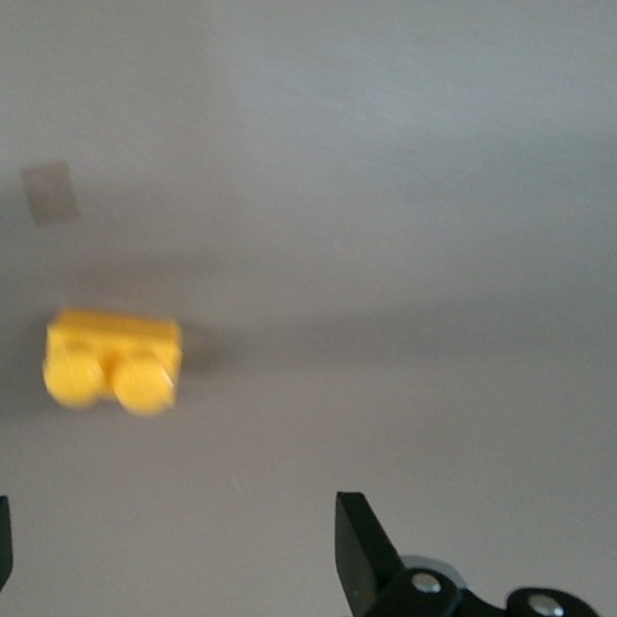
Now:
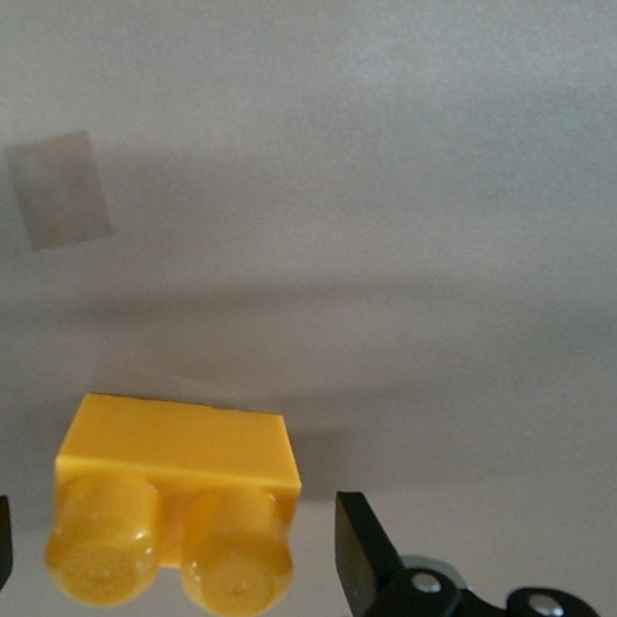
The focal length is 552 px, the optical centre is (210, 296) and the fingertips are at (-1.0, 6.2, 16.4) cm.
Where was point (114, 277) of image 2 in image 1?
[82, 241]
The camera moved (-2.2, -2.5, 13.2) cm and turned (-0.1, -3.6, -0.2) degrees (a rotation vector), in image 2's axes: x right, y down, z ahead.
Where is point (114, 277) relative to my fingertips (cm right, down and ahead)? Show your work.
Match in image 1: (82, 241)
Lens distortion: small
Corrected for the turn = (82, 241) rotated by (0.1, 3.6, 0.2) degrees = (118, 240)
Disparity in y = 240 − 277 = -37 px
Pixels from centre = 240 − 296 = -56 px
Depth = (focal length × move down − pixels from centre × move ahead) ÷ disparity = (552 × (-2.5) − (-56) × 13.2) ÷ (-37) = (-1380 − (-739.2)) ÷ (-37) = -640.8 ÷ (-37) = 17.3 cm
Right of the camera = (x − centre x) × depth ÷ focal length = (114 − 210) × 17.3 ÷ 552 = -3.0 cm
Down from the camera = (y − centre y) × depth ÷ focal length = (277 − 296) × 17.3 ÷ 552 = -0.6 cm
Offset = (right, down, depth) − fingertips = (-3.0, -0.6, 17.3) − (-1.0, 6.2, 16.4) = (-2.0, -6.8, 0.9) cm
Is that point where the fingertips would close? no
